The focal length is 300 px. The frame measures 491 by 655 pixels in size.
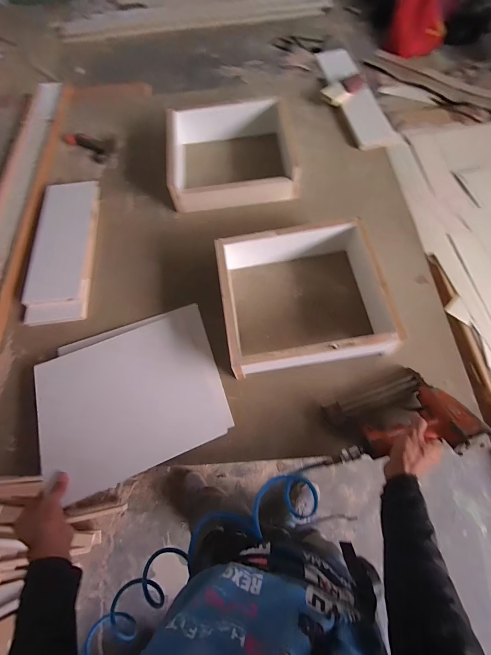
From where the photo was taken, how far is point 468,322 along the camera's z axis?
140.6 centimetres

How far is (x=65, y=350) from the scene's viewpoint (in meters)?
0.69

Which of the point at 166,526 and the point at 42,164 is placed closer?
the point at 42,164

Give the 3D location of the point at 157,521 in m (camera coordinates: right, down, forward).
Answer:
(-0.361, 0.797, 1.229)

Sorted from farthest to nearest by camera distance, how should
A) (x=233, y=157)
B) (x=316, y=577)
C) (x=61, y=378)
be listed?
1. (x=233, y=157)
2. (x=61, y=378)
3. (x=316, y=577)

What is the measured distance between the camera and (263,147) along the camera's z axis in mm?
889

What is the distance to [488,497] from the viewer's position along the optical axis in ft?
3.86

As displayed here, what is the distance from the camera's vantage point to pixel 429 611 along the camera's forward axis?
35.6 cm

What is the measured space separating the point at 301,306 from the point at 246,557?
49.5cm

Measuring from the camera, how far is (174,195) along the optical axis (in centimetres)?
78.0

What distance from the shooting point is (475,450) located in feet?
3.96

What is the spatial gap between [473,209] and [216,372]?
1.73 metres

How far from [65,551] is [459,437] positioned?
65.3cm

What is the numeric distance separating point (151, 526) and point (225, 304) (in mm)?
1109

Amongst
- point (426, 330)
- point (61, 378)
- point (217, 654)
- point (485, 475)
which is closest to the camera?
point (217, 654)

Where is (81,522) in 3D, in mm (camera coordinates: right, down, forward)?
(-635, 750, 1151)

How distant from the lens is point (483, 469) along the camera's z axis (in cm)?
120.1

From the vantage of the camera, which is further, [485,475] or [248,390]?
[485,475]

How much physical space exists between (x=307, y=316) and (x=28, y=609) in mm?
664

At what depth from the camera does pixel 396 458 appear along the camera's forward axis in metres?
0.49

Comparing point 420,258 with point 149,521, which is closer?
point 420,258

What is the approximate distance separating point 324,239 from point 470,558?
132.7cm

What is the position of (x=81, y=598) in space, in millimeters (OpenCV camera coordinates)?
(-606, 1005, 1105)
